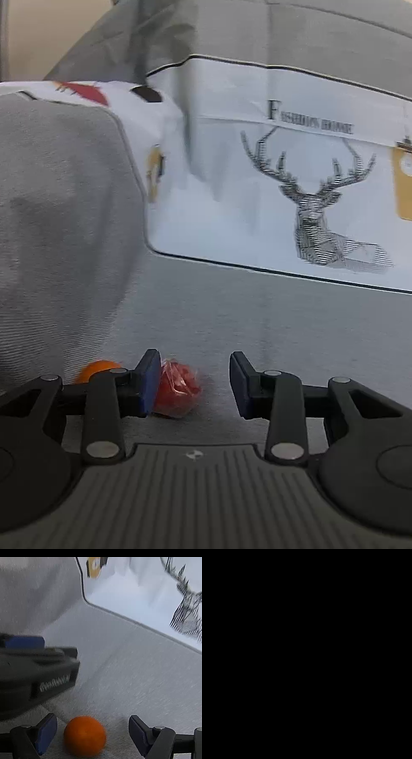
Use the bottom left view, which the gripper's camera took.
(1) 2.4 centimeters of clearance, enough for the orange located at (84, 736)? Write 1 for yes and 0 for no.
Solution: 0
(2) which of the grey sofa seat located at (158, 676) and the orange located at (84, 736) does the camera see from farther away
Solution: The grey sofa seat.
